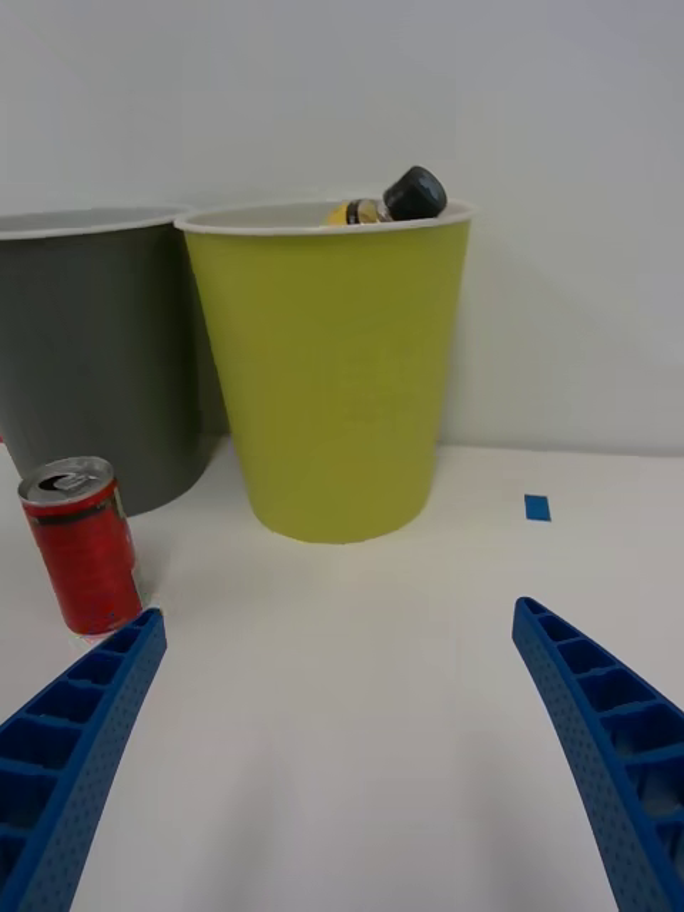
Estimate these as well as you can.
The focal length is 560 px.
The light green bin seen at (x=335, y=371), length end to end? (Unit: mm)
280 mm
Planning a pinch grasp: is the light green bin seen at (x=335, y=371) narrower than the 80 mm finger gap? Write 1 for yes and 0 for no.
0
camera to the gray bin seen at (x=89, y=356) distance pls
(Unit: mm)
392 mm
